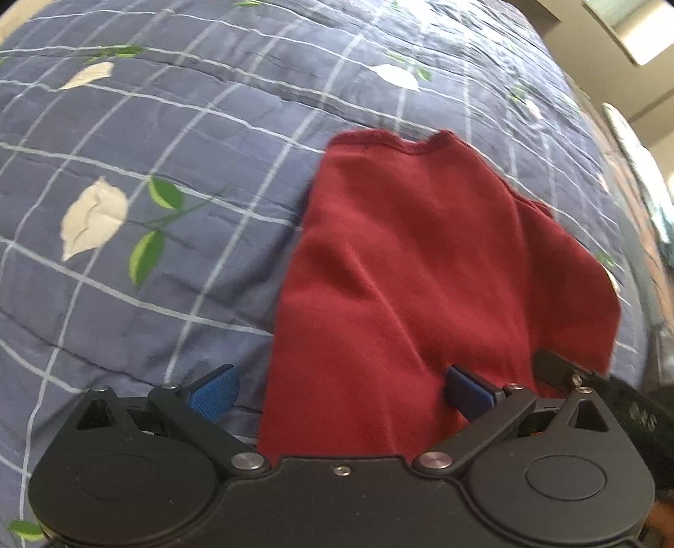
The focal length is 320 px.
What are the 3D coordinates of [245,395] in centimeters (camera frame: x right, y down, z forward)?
(-4.6, 6.0, 14.8)

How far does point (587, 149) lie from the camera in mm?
398

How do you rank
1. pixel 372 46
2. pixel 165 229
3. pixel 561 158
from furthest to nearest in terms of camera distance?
pixel 561 158 > pixel 372 46 > pixel 165 229

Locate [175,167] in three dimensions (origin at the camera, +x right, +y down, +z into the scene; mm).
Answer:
(-96, -64, 166)

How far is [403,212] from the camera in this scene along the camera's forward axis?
16.7cm

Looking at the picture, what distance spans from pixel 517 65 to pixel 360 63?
37.3 cm

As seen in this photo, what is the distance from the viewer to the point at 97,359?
12.4 cm

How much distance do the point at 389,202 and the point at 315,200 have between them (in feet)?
0.127

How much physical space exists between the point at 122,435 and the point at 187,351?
9.0 cm

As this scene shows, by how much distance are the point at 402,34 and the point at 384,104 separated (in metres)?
0.185

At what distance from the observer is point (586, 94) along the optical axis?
2.593 ft

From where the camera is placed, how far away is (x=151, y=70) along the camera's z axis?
0.602 ft

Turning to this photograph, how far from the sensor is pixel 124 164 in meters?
0.155

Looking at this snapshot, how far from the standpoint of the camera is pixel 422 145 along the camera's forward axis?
18.3 centimetres

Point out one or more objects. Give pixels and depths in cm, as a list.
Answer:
- dark red knit garment (403, 275): 15.5 cm
- blue-grey checked quilt (166, 146): 16.8 cm

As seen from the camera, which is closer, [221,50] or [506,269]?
[506,269]

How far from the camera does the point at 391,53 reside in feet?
0.952

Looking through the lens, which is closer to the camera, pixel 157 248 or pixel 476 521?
pixel 476 521
